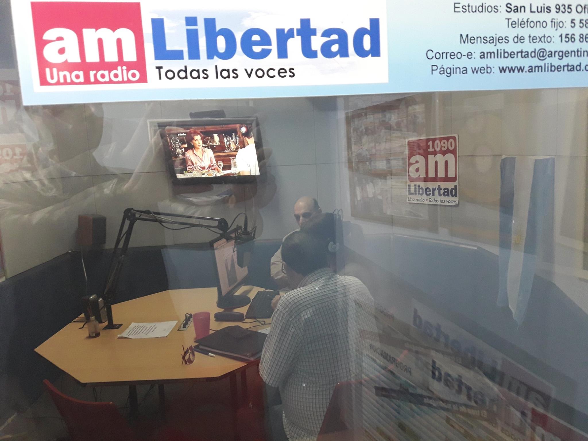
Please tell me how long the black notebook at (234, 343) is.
0.36 metres.

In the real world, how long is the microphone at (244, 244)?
0.29 metres.

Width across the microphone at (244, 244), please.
0.10 metres.

